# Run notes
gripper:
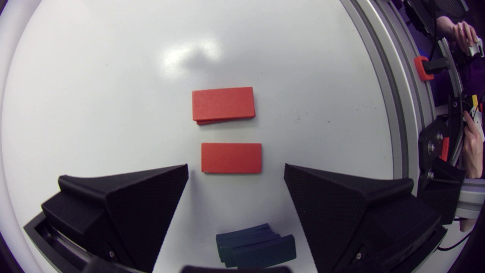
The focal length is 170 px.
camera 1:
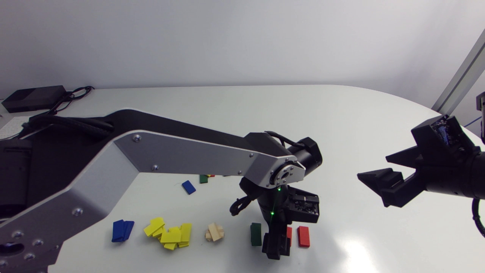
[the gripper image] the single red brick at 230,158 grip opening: 0.021 meters
